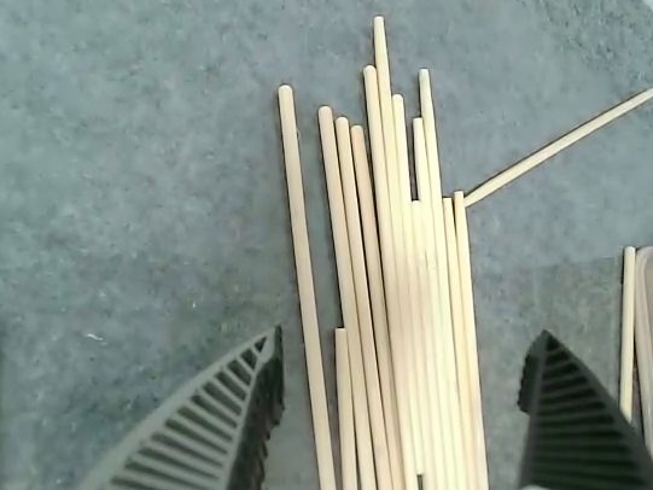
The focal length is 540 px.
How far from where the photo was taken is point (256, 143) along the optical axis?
210 mm

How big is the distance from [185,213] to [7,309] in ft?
0.20

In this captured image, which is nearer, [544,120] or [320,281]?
[320,281]

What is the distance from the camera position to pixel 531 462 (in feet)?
0.29

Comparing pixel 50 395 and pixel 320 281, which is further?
pixel 320 281

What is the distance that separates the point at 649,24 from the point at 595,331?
22.3cm

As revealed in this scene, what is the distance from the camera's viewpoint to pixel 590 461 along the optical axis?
3.41 inches

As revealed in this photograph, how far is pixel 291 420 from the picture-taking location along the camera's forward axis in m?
0.20

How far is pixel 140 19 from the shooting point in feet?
0.64

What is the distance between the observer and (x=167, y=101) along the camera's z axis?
0.20 meters

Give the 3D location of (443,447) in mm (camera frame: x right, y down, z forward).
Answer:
(49, 85, 228)

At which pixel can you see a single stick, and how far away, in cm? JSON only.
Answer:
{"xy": [559, 146], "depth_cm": 30.2}

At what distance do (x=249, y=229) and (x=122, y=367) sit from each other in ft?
0.21

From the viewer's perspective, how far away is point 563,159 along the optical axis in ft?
0.99

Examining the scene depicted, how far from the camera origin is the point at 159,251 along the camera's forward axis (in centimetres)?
18.5

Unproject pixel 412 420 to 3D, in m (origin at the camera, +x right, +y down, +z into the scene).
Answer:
(0.035, 0.072, 0.222)

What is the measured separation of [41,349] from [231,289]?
6.2 cm
